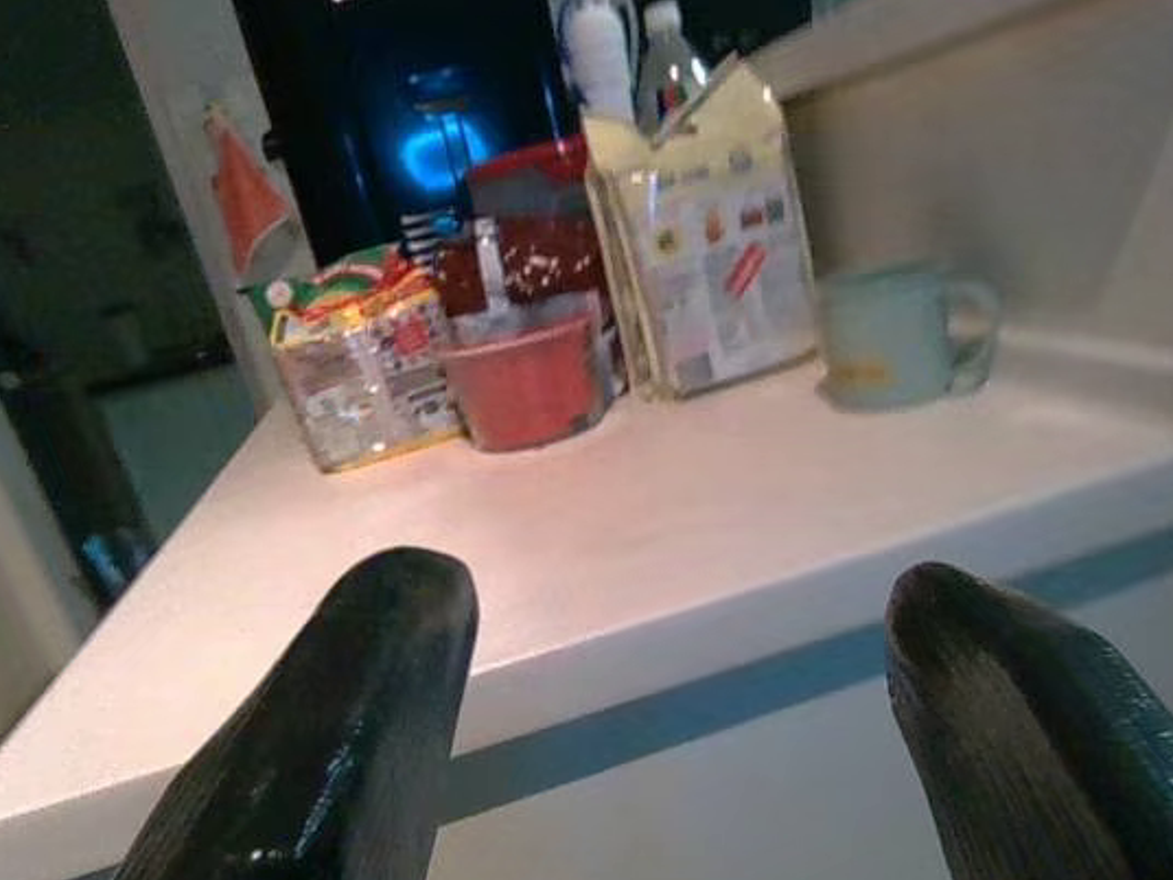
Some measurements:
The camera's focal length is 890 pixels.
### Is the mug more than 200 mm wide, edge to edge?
no

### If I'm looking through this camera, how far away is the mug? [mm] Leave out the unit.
557

